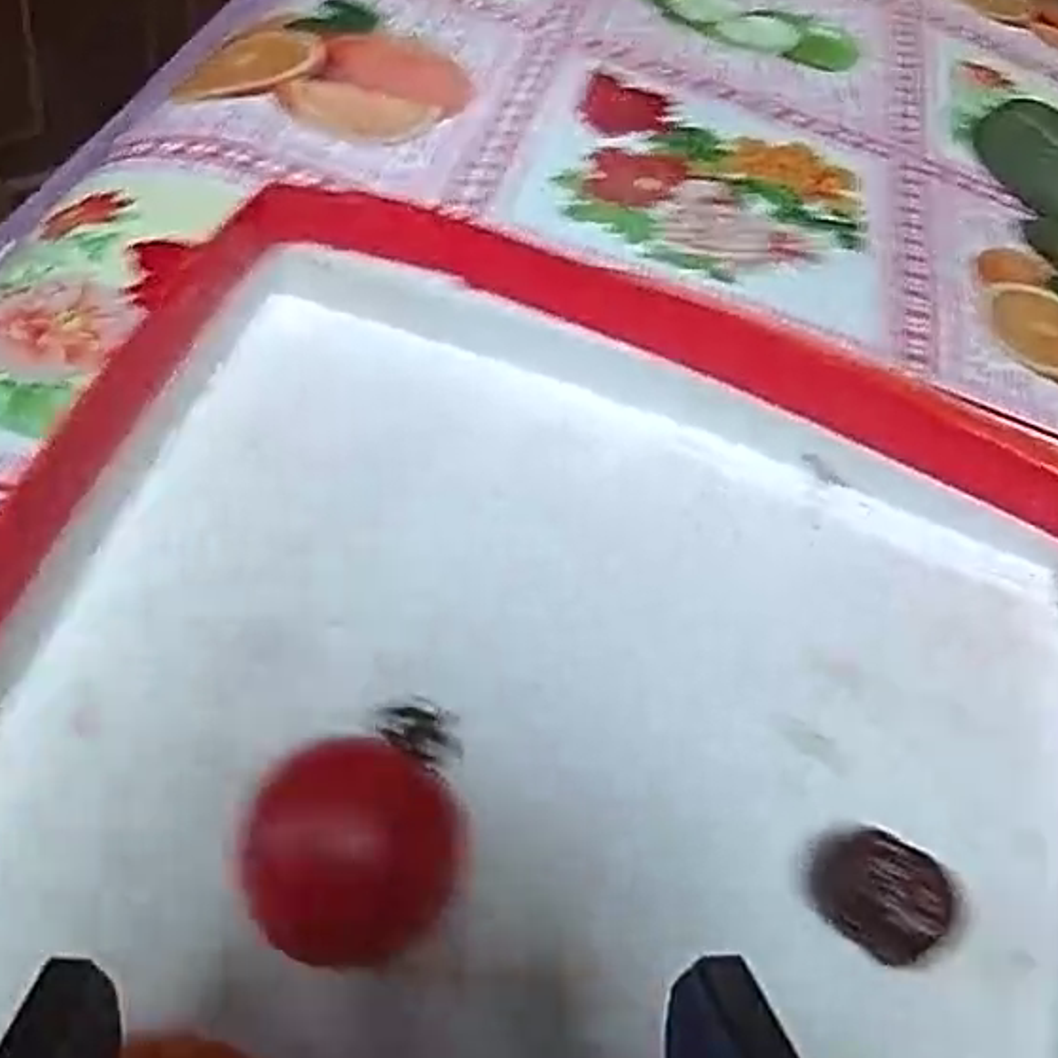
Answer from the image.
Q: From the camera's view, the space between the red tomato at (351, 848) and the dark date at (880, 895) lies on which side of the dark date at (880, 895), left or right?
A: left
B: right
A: A
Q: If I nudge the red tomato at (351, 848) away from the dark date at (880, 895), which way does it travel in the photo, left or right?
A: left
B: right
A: A
